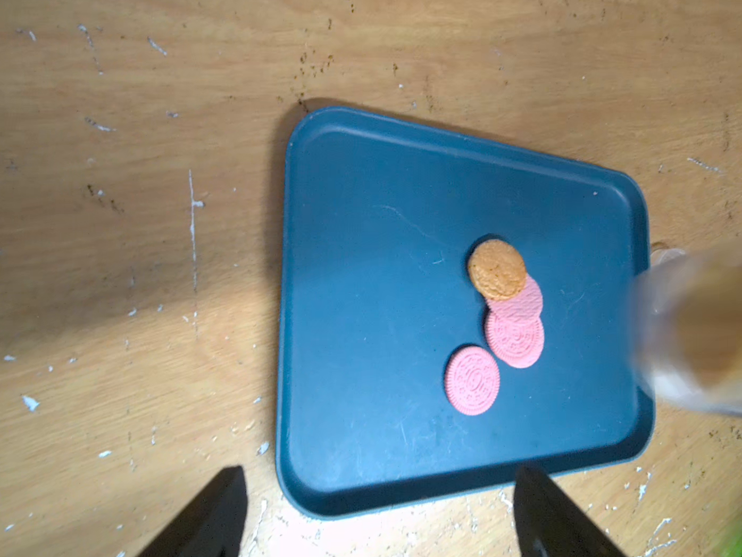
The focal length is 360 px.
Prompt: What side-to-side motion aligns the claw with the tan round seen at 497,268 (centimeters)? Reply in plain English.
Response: Roughly 8.6 cm to the right for the tan round seen at 497,268.

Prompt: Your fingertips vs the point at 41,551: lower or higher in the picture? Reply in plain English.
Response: The fingertips are higher in the picture.

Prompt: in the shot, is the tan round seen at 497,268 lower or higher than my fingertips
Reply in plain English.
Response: In the shot, the tan round seen at 497,268 appears higher than the fingertips.

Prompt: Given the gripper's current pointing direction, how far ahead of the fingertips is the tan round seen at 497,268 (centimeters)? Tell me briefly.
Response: 16.5 cm along the approach axis.

